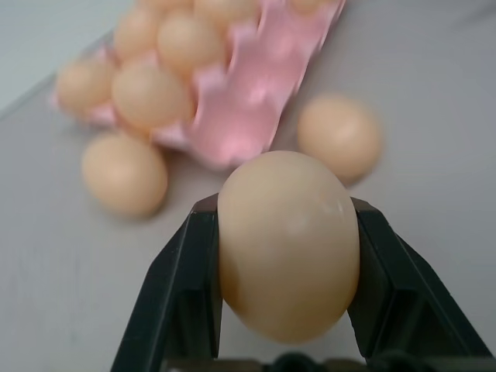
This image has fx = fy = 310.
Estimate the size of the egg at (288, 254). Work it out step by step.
Physical span: about 5.0 cm
Opposite edges: (286, 151), (291, 343)
Apparent span = sqrt((291 - 286)^2 + (343 - 151)^2) = 192 px
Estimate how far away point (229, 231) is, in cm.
7.5
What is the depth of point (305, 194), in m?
0.074
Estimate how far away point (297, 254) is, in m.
0.070
